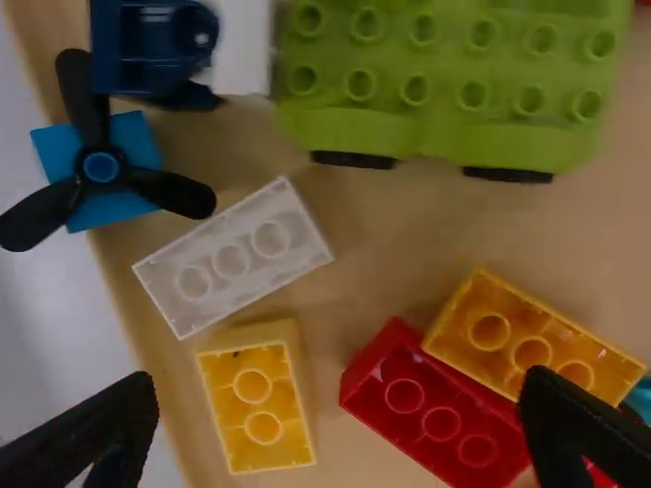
Can you measure the orange-yellow block near (535, 340) to the white block near (234, 258) in cm? Just the number.
10.9
Please verify whether the lens is less than 23 cm from point (168, 328).
yep
If I drew a straight line from the red block near (438, 413) to the yellow block near (252, 395), how long would it be in cm? Just the number.
6.6
What's farther from the viewpoint: point (603, 89) or the red block near (438, 413)?
red block near (438, 413)
Compute the depth of point (10, 330) in camera coordinates. Measure in cm. Just the number.
16.6
If I'm looking through this camera, how far away is the white block near (234, 258) in cm? Just the number.
14.6
